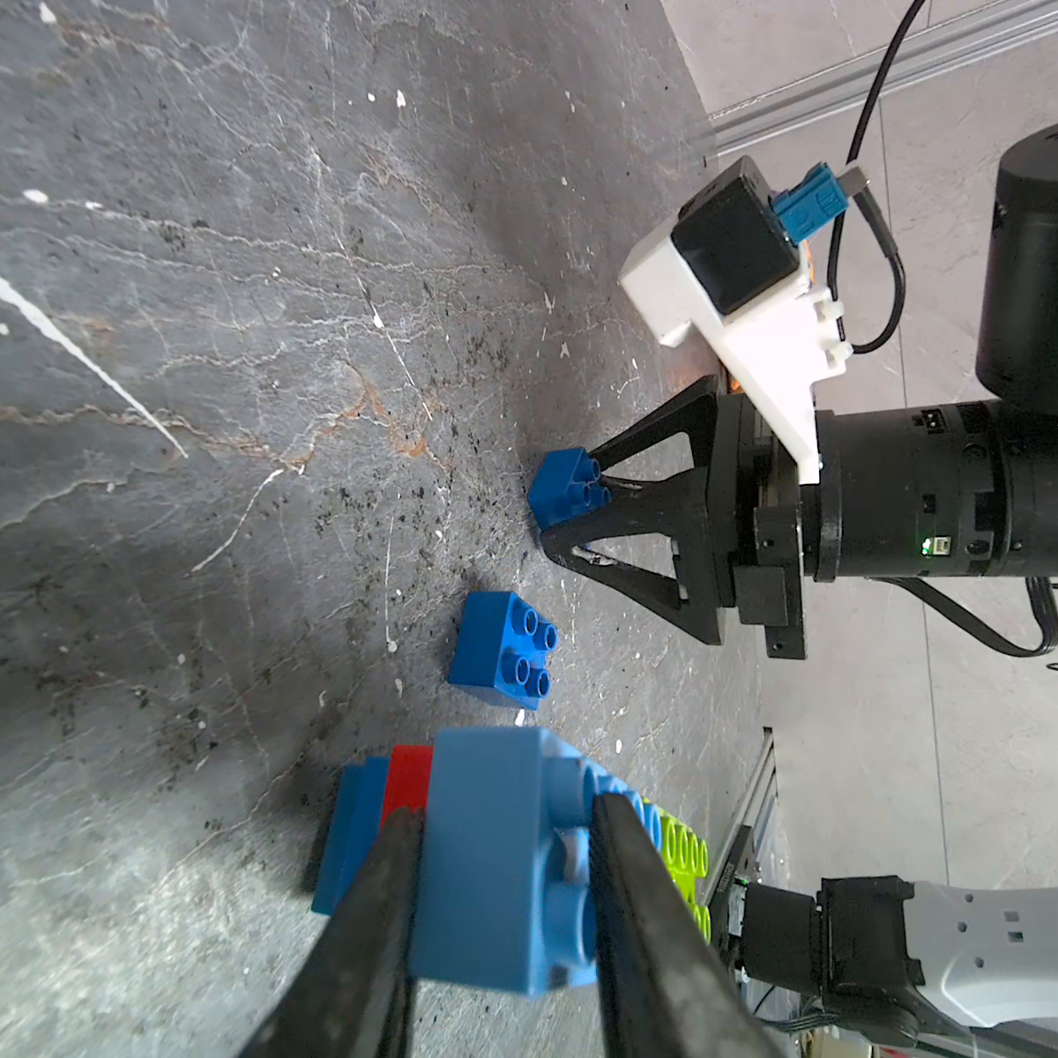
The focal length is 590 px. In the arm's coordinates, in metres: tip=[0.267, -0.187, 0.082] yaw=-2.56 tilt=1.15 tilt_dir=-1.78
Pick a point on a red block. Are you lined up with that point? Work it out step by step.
Red block: pixel (411, 758)
Going straight down, the gripper lands at: (505, 841)
Error right in the image ≈ 0.015 m, ignoring height (the point only appears left of the landing spot because of the viewpoint)
Error up in the image ≈ 0.007 m
Image right, in the arm's axes = (cos(yaw), sin(yaw)) = (cos(-2.56), sin(-2.56)) = (-0.836, -0.549)
Image up, in the arm's axes = (-sin(yaw), cos(yaw)) = (0.549, -0.836)
Move = error right × image right + error up × image up = 0.015 × (-0.836, -0.549) + 0.007 × (0.549, -0.836) = (-0.009, -0.014) m
New position = tip + move = (0.267, -0.187) + (-0.009, -0.014) = (0.258, -0.201) m
Distance to move = √((-0.009)² + (-0.014)²) = 0.017 m
Lined up (within 0.02 m)? 0.017 < 0.02, so yes
